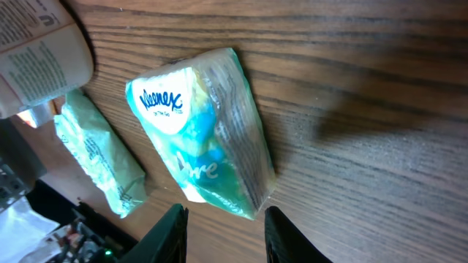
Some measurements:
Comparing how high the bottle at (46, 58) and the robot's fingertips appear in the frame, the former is higher.
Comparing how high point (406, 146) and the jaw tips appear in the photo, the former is higher.
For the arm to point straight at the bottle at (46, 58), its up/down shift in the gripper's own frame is 5.3 centimetres up.
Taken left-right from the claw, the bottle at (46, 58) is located 10.4 centimetres left.
